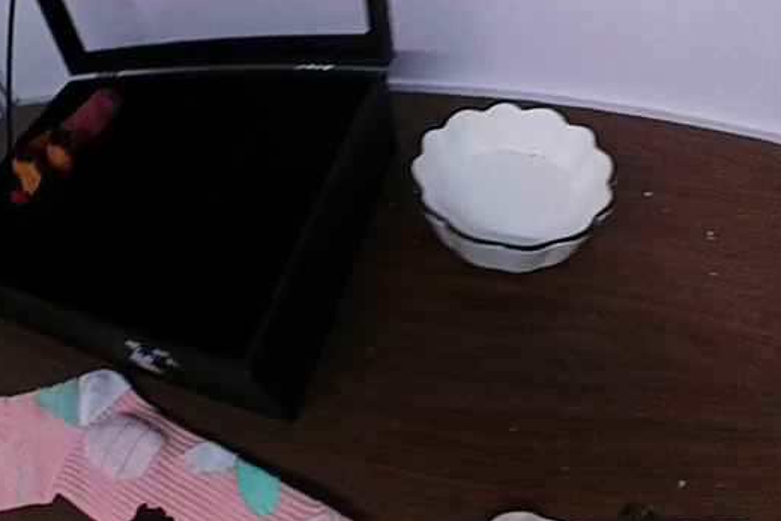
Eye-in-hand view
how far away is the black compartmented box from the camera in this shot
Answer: 31.9 centimeters
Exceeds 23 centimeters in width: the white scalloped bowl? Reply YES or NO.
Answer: NO
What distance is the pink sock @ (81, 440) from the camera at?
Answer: 28.7 centimeters
